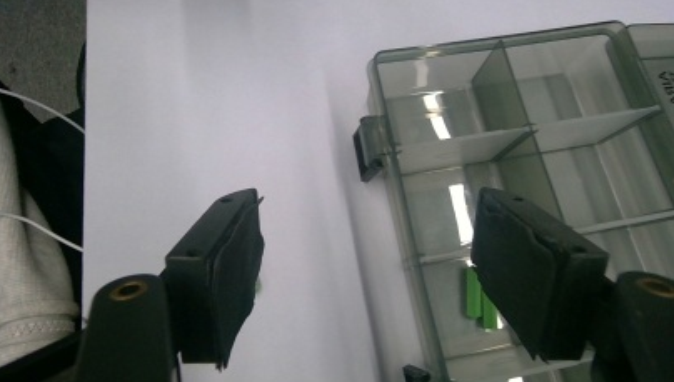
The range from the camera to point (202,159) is 19.8 cm.
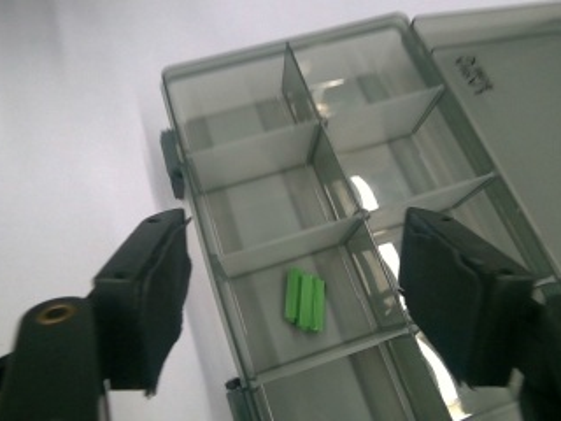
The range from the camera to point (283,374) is 16.4 cm.
